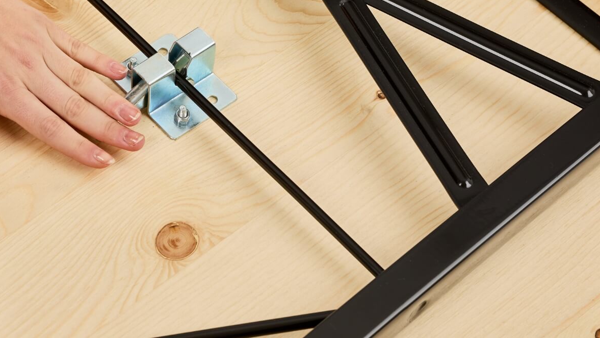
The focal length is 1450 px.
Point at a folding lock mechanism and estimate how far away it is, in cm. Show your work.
Position in the image: (163, 86)
Edge pixels: (136, 105), (214, 56)
Size in the image = sqrt((214 - 136)**2 + (105 - 56)**2) = 92 px
True size ~ 5.5 cm
Distance = focal length * true size / size in the image = 1450 * 5.5 / 92 = 86.7 cm
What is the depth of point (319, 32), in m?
0.91
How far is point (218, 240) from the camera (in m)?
0.82
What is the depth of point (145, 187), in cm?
84.6
